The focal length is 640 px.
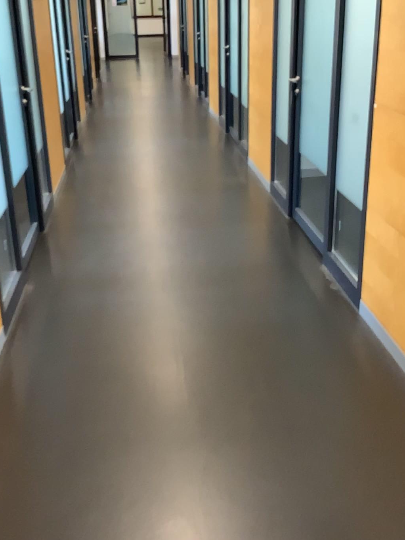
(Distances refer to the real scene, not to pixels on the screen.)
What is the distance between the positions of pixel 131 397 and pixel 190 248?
5.45 feet

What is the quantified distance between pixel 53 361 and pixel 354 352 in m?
1.37

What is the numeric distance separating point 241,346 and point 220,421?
0.57 m

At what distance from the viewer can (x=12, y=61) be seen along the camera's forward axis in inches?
155

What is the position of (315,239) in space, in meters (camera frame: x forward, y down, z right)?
(4.14, -0.20, 0.73)

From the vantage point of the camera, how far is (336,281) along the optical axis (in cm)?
359

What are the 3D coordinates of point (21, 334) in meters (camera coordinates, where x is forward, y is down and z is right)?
(3.19, 0.32, -0.90)

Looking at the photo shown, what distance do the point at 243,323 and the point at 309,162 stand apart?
157cm

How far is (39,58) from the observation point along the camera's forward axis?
175 inches

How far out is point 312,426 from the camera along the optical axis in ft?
8.16

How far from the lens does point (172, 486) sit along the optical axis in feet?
7.25

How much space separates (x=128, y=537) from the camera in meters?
2.02

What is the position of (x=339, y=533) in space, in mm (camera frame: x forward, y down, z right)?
(2016, 803, 417)

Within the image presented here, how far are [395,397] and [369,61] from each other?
5.38 ft

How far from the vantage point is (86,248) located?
4.24 meters

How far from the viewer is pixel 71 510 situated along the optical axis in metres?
2.12

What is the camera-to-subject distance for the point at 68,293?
3622mm

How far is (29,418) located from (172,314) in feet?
3.34
